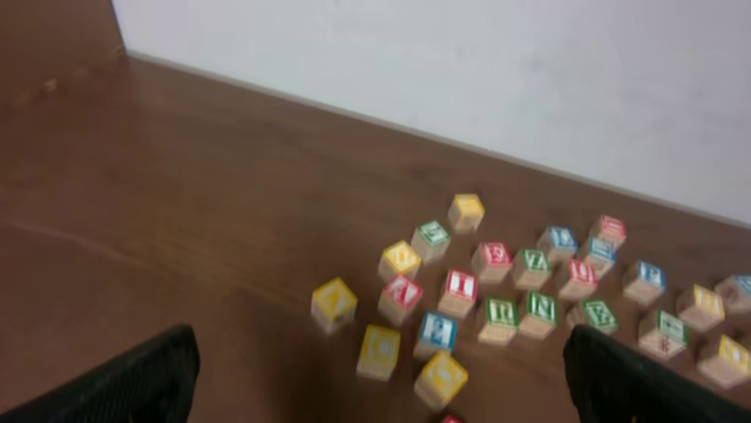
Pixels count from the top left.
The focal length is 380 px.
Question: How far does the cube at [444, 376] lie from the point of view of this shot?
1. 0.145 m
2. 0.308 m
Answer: 2. 0.308 m

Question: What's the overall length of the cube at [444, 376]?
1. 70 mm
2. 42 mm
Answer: 2. 42 mm

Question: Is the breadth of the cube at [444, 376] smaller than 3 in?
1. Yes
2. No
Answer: 1. Yes

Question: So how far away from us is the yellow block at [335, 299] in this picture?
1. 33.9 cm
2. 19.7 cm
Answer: 1. 33.9 cm

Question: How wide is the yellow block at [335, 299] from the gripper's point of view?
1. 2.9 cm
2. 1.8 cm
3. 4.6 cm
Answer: 1. 2.9 cm

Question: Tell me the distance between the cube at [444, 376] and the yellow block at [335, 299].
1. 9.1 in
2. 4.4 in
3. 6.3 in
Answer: 2. 4.4 in

